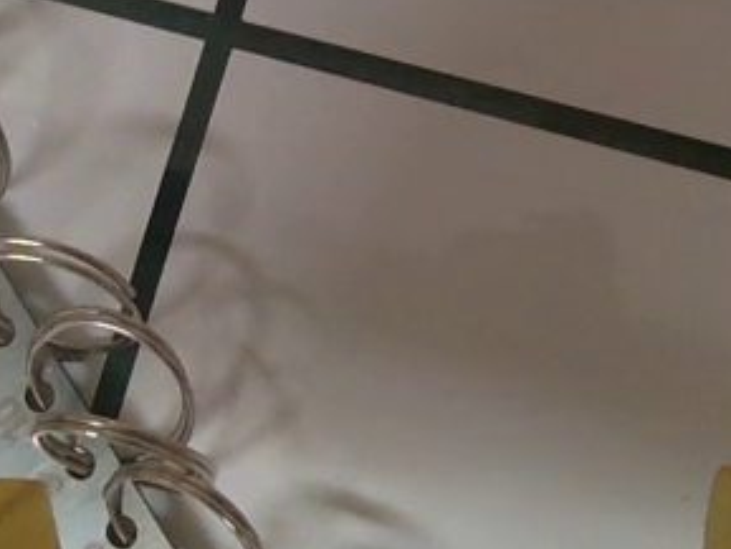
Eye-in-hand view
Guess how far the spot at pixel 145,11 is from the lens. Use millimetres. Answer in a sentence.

Along the camera's viewing axis, the spot at pixel 145,11 is 135 mm out.

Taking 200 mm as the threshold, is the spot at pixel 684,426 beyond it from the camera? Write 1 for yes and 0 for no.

0

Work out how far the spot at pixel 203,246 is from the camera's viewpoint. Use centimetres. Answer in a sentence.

The spot at pixel 203,246 is at a depth of 13.3 cm.

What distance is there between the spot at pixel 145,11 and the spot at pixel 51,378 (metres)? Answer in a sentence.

The real-world distance between the spot at pixel 145,11 and the spot at pixel 51,378 is approximately 0.051 m.

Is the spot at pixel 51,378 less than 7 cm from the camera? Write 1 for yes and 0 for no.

0

